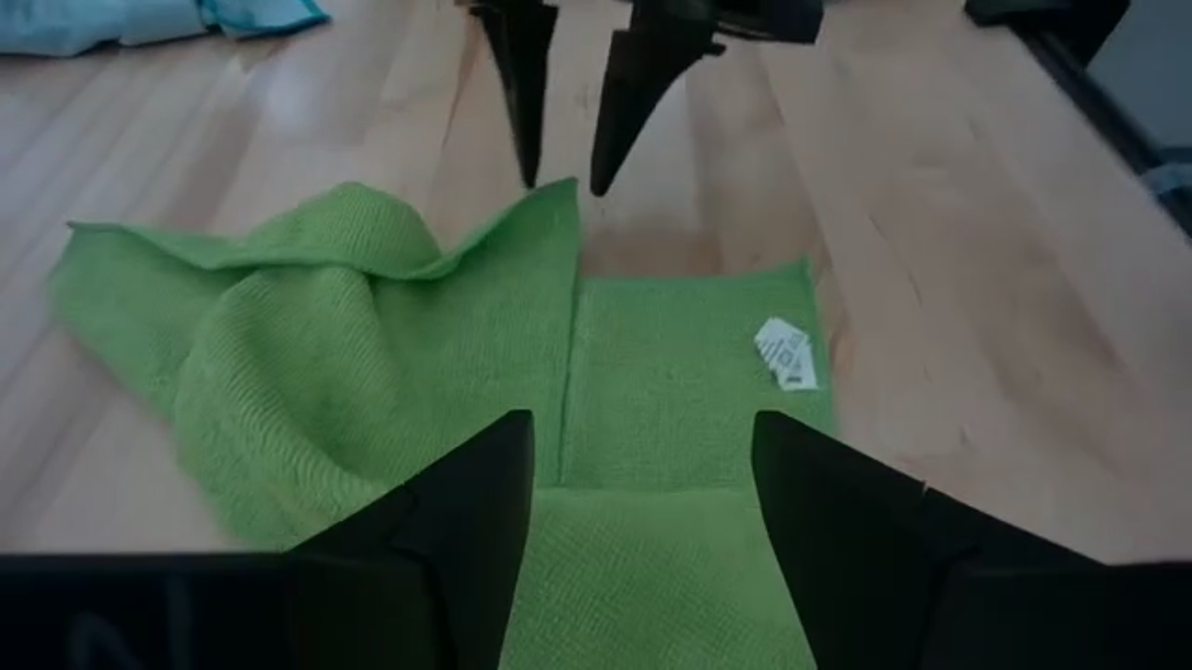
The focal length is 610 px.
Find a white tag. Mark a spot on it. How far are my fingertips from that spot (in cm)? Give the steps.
Where the fingertips would meet: at (656, 448), depth: about 11.0 cm
White tag: at (785, 343), depth: about 23.4 cm
Forward = object depth - fingertip depth = 23.4 - 11.0 = 12.4 cm
Right of the fingertips: about 6.1 cm
Down from the fingertips: about -1.9 cm
Distance = sqrt(forward^2 + right^2 + down^2) = sqrt(12.4^2 + 6.1^2 + (-1.9)^2) = 13.9 cm
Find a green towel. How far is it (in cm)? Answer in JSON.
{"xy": [328, 345], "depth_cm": 23.0}
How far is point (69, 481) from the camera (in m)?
0.22
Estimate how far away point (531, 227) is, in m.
0.27
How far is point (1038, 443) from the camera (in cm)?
20.5
